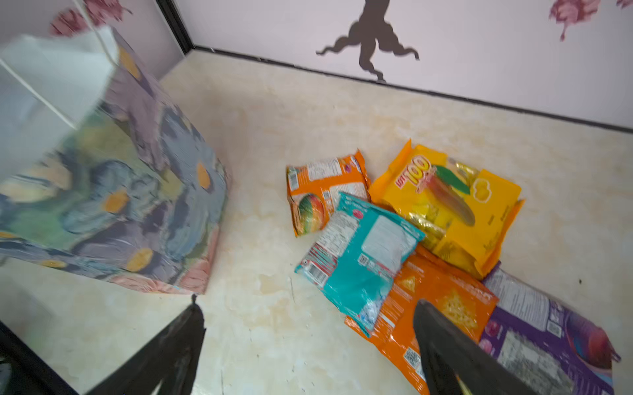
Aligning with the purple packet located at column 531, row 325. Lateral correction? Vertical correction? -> right by 26.3 cm, down by 16.3 cm
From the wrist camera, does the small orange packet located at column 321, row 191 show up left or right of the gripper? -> right
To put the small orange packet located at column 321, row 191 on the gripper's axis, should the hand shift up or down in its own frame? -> down
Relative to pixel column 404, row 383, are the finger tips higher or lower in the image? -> higher
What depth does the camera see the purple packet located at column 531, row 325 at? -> about 25.8 cm
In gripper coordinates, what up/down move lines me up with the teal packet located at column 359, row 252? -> down by 13.0 cm
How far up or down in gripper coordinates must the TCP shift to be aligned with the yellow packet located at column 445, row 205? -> down by 7.5 cm
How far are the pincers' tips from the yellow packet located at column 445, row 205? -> about 29.7 cm
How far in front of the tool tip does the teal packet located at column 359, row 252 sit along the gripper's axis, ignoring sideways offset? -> about 17.7 cm
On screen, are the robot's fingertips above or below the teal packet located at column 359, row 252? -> below
